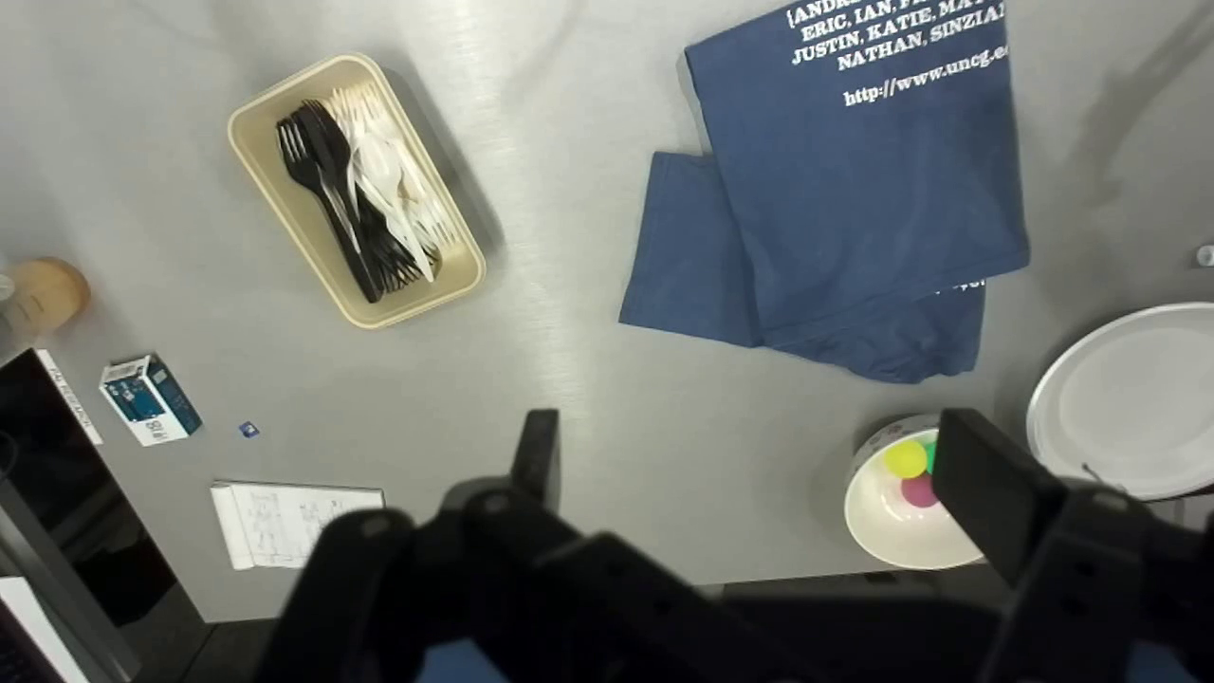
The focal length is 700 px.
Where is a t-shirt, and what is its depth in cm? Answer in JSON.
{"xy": [862, 191], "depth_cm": 60.2}
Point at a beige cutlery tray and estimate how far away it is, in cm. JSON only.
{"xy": [284, 213], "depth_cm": 61.9}
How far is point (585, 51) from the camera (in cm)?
58.0
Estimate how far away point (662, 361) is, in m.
0.71
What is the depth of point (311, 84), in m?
0.57
